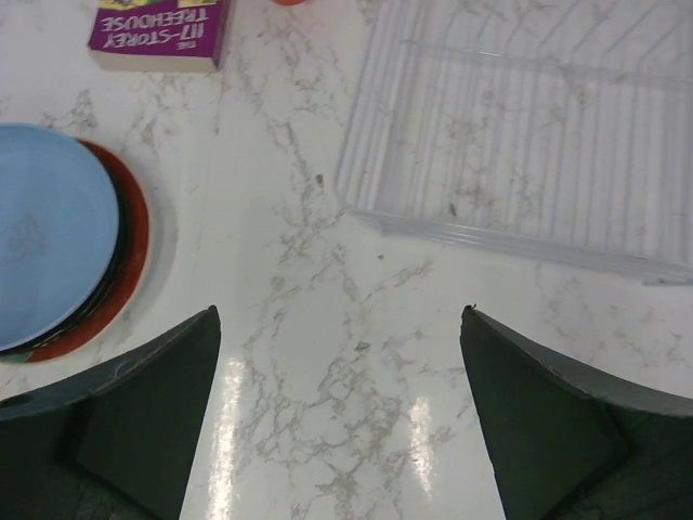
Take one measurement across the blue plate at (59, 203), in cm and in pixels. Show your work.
True size ≈ 16.9 cm
Edge pixels: (59, 133), (59, 323)
Size in the image = 323 − 133 = 190 px
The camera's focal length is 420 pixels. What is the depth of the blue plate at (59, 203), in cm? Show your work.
Depth = focal length × true size ÷ size in the image = 420 × 16.9 ÷ 190 = 37.4 cm
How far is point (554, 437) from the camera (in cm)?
8.3
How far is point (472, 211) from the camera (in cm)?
39.2
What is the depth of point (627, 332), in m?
0.36
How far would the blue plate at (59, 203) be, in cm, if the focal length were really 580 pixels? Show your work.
Depth = focal length × true size ÷ size in the image = 580 × 16.9 ÷ 190 = 51.6 cm
